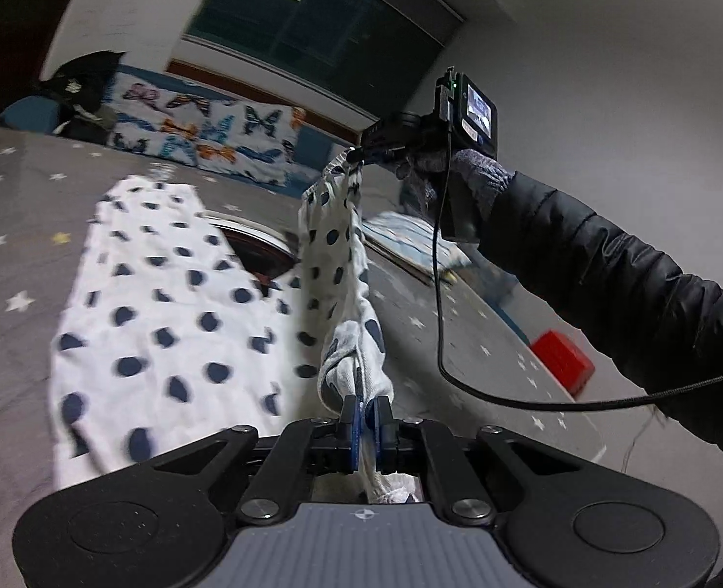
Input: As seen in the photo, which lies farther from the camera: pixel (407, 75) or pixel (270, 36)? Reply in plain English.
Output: Pixel (407, 75), I'd say.
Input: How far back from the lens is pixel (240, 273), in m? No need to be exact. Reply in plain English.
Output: I'd estimate 0.4 m.
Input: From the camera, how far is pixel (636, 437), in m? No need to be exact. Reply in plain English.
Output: Around 1.3 m.
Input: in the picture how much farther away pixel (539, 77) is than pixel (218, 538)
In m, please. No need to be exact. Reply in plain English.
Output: Around 2.0 m deeper.
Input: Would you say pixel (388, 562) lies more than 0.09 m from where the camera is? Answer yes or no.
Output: no
